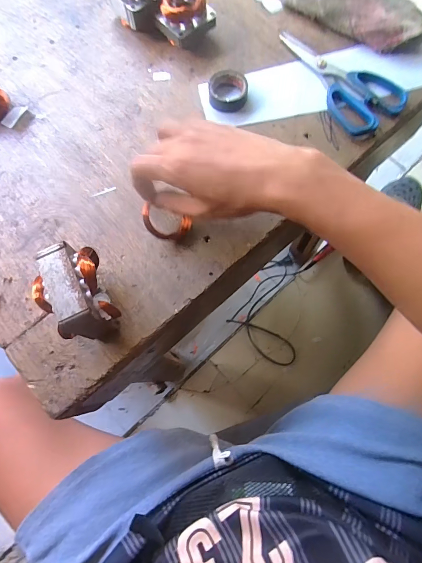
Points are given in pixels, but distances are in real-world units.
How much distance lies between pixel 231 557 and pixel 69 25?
64.8cm

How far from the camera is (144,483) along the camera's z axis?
1.387 feet

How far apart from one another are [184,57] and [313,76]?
16.7cm

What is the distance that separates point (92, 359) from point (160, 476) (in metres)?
0.214

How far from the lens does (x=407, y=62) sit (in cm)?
41.4

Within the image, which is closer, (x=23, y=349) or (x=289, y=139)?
(x=23, y=349)

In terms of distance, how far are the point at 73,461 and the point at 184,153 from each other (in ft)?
1.432

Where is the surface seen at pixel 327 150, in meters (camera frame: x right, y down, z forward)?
(0.137, -0.154, 0.384)

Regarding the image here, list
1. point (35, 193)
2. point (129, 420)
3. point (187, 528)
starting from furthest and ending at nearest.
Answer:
point (129, 420) → point (35, 193) → point (187, 528)

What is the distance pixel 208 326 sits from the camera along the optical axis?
97.7cm

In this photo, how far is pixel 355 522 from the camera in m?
0.324

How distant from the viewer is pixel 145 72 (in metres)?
0.423

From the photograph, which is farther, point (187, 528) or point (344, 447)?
point (344, 447)

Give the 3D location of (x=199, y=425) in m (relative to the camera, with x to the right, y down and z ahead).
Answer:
(-0.027, 0.331, 0.755)

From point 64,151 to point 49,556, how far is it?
1.564 feet

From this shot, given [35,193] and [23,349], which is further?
[35,193]

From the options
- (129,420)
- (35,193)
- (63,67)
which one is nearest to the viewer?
(35,193)

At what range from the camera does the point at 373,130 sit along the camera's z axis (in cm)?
37.7

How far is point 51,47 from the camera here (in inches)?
17.20

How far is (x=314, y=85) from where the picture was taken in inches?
15.85

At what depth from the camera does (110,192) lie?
0.374 metres

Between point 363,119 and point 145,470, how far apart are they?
0.514 m

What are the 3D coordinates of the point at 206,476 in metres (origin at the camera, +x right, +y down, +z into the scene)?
(-0.005, 0.229, 0.385)
